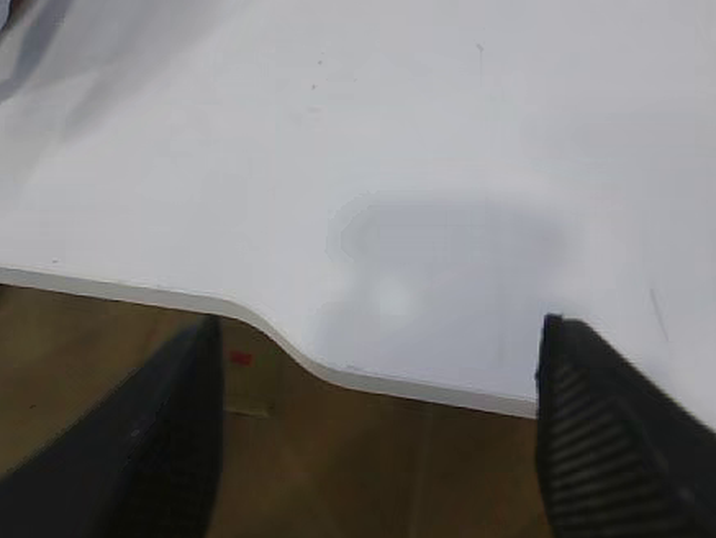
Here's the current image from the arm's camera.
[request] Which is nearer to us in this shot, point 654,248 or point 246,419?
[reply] Point 654,248 sits closer.
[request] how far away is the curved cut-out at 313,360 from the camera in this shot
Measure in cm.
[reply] The camera is 34.5 cm from the curved cut-out at 313,360.
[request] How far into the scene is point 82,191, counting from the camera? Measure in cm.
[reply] I'd say 39.8 cm.
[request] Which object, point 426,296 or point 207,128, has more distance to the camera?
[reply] My answer is point 207,128.
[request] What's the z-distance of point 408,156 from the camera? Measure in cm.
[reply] Maybe 39.6 cm.
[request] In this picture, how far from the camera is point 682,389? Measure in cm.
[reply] Roughly 32.8 cm.
